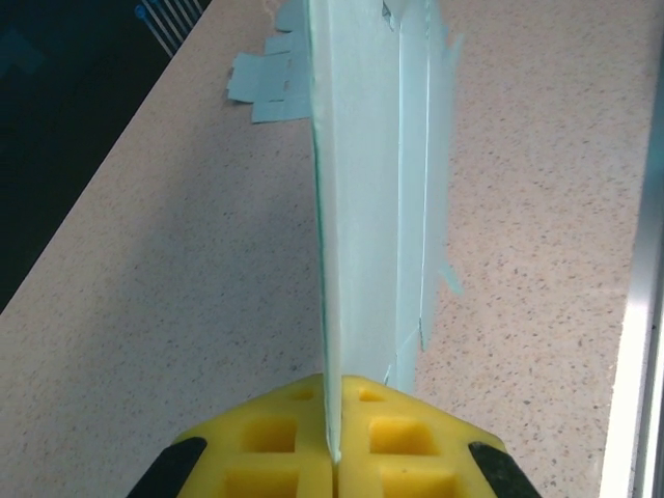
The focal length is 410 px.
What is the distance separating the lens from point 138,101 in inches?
25.79

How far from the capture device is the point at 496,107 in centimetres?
49.3

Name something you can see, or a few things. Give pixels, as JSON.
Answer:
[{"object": "sheet", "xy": [363, 187]}]

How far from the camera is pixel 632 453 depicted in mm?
323

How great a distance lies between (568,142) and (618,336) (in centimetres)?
21.9

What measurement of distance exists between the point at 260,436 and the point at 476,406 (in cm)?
34.3

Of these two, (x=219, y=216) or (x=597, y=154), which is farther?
(x=219, y=216)

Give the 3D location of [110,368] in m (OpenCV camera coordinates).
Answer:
(-0.258, 0.140, 0.467)

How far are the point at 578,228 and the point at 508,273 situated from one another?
0.085 metres

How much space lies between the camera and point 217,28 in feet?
2.293

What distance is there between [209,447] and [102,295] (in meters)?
0.531

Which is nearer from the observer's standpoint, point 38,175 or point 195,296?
point 195,296

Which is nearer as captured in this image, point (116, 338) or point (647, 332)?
point (647, 332)

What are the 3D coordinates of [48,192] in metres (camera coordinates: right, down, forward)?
(-0.397, -0.078, 0.560)

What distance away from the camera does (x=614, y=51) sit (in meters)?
0.486

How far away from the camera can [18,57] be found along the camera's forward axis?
1.613 ft

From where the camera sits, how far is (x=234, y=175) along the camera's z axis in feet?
1.791

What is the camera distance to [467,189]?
0.456m
